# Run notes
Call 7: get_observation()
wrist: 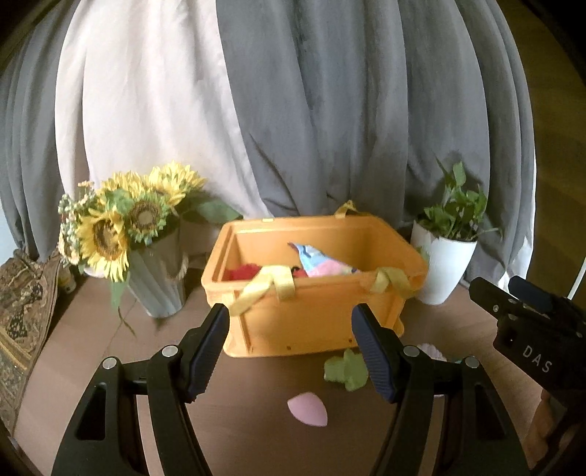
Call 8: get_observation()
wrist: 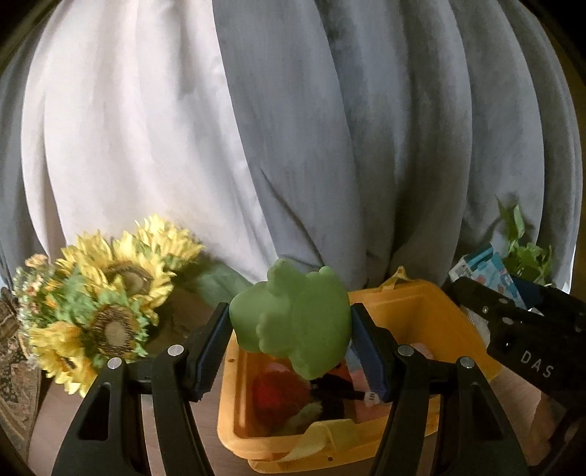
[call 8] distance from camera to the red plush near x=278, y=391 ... 207mm
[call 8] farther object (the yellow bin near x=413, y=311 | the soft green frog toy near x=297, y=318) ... the yellow bin
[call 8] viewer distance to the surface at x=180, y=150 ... 225mm
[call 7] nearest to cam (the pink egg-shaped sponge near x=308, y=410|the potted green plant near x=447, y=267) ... the pink egg-shaped sponge
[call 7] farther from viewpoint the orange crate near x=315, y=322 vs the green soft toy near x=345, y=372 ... the orange crate
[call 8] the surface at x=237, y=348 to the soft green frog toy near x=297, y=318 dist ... 155mm
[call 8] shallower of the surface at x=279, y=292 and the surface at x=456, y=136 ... the surface at x=279, y=292
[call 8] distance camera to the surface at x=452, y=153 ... 210mm
